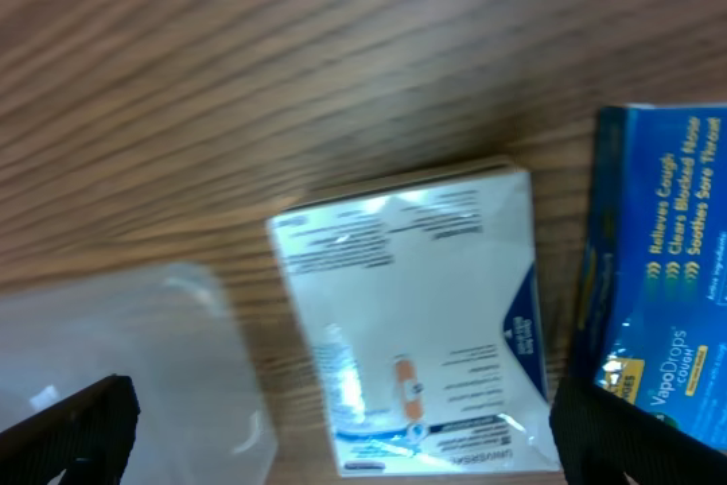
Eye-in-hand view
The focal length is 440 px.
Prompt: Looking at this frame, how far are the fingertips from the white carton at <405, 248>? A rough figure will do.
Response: 6 centimeters

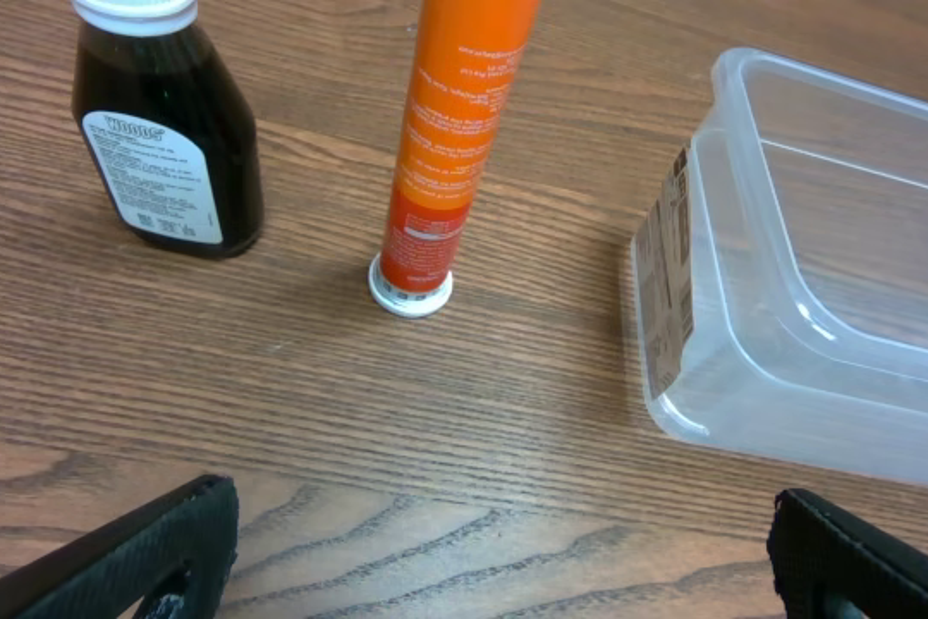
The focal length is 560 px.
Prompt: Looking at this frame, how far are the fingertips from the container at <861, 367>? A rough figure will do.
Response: 11 centimeters

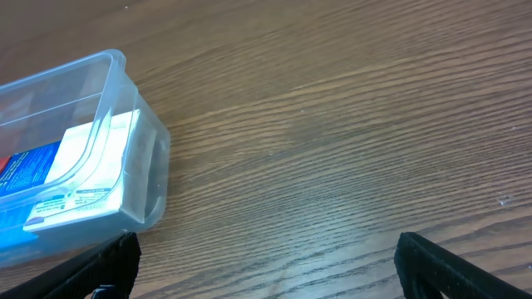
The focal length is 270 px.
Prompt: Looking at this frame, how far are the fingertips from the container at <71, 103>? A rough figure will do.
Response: 26 centimeters

